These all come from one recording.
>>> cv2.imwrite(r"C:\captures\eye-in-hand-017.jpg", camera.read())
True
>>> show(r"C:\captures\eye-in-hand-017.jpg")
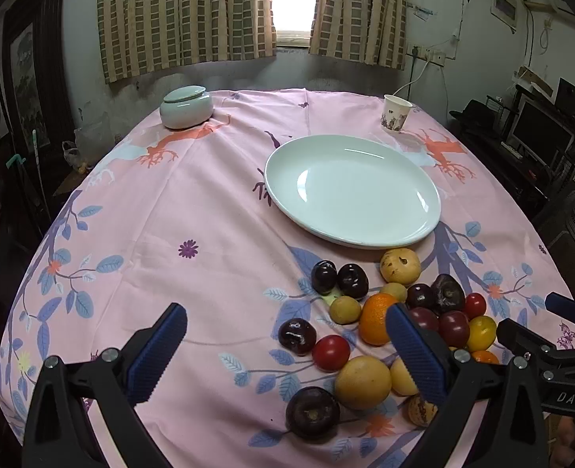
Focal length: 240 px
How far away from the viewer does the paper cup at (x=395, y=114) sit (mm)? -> 474 millimeters
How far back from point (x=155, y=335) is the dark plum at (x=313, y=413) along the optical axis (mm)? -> 63 millimeters
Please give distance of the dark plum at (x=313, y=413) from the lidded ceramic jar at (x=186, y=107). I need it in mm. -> 595 millimeters
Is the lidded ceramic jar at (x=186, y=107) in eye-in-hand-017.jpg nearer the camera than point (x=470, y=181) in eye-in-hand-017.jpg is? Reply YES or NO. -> NO
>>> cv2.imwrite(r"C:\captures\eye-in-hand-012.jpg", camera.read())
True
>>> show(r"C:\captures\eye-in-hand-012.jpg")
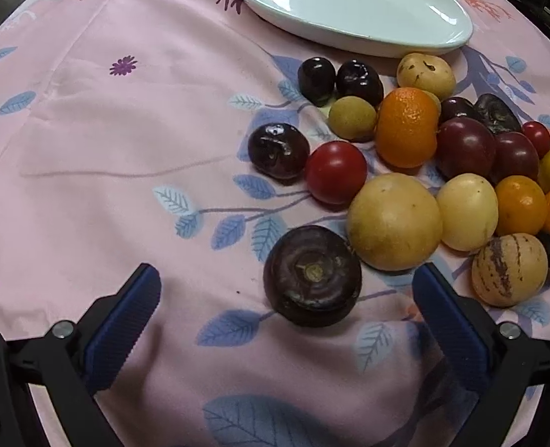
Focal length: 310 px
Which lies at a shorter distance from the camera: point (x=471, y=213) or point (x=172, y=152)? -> point (x=471, y=213)
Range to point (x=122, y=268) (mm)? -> 134 millimeters
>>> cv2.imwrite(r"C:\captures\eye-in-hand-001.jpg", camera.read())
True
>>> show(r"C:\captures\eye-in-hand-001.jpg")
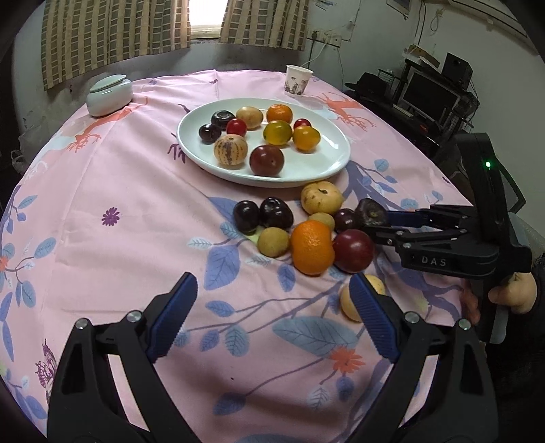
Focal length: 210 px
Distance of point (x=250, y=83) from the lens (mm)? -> 530 millimeters
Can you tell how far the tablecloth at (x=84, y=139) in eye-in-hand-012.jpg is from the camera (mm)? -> 170 millimeters
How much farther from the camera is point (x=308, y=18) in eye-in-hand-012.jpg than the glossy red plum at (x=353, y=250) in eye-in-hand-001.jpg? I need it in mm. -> 69 millimeters
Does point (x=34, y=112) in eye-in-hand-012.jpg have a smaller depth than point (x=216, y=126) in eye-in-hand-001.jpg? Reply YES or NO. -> YES
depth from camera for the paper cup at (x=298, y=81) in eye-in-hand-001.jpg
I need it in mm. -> 462 millimeters
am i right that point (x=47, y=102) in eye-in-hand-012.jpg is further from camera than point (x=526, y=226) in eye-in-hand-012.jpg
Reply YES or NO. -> YES
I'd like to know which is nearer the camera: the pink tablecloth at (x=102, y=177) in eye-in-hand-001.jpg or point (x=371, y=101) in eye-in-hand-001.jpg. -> the pink tablecloth at (x=102, y=177) in eye-in-hand-001.jpg
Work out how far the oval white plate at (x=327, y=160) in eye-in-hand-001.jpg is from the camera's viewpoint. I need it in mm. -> 294 millimeters
